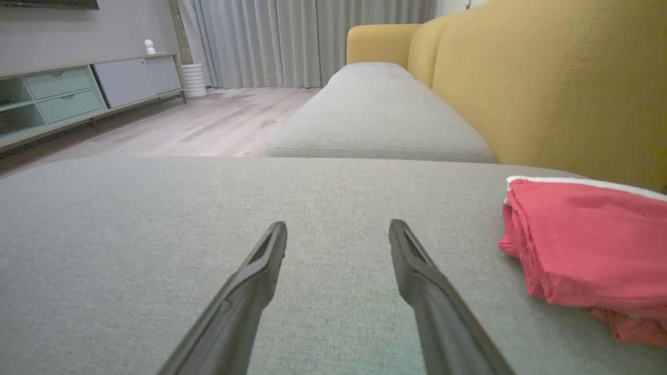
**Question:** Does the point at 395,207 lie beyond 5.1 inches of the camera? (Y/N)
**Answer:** Y.

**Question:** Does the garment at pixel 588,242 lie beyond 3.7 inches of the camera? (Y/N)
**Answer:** Y.

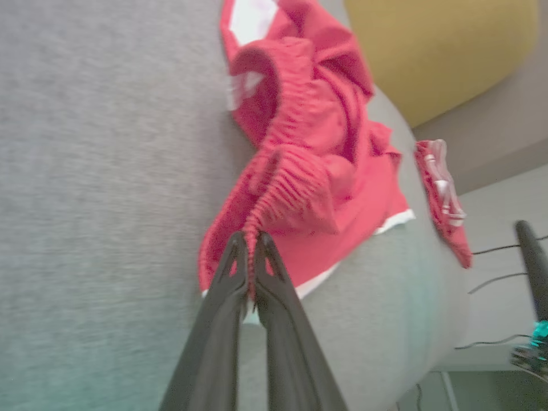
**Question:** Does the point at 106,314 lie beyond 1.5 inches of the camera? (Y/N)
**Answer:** Y.

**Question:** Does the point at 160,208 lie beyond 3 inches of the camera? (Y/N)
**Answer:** Y.

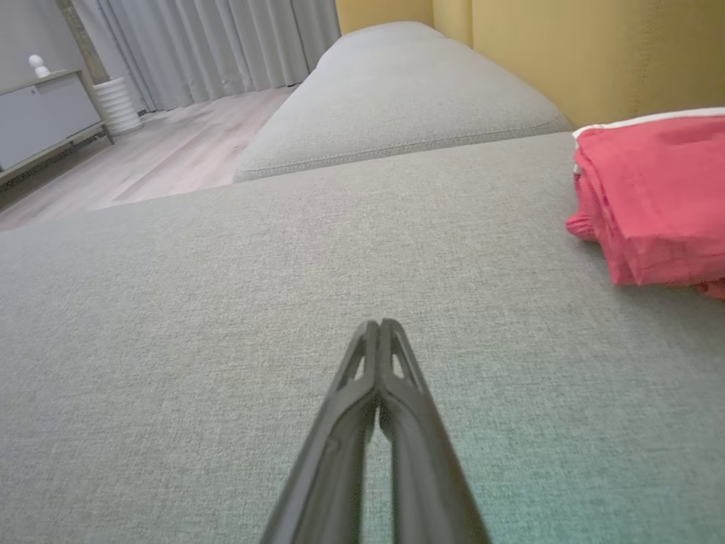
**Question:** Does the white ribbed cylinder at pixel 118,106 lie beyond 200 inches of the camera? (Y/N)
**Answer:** N.

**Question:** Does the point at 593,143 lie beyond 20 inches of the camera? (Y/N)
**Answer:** N.

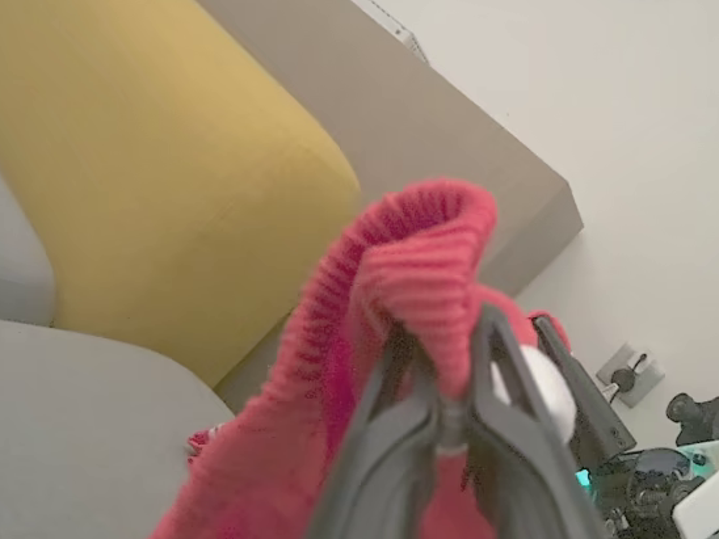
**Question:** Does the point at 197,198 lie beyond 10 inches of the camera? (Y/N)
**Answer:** Y.

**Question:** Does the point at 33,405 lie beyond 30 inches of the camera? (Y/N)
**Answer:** N.

